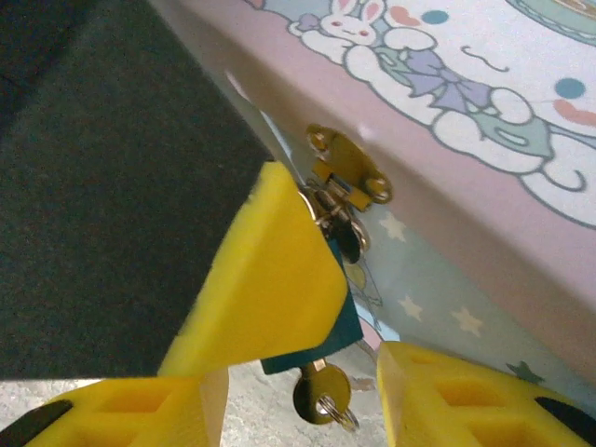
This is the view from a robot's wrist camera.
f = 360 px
<question>How do I get my jaws over to the tin located at 503,233? Need all three directions. I need it in millimetres. No need to be exact. Spell it out.</question>
<answer>Right twenty-eight millimetres, then up forty-nine millimetres, then back twenty-four millimetres.</answer>
<question>I need the distance between the fingertips and the padlock located at 340,321. I need it in millimetres. No need to be exact. Spell it out.</question>
<answer>Twenty millimetres.</answer>
<question>Estimate the straight-line distance from the gripper tips to the key located at 321,391. I need it in millimetres. No need to be exact. Spell it out.</question>
<answer>Eleven millimetres.</answer>
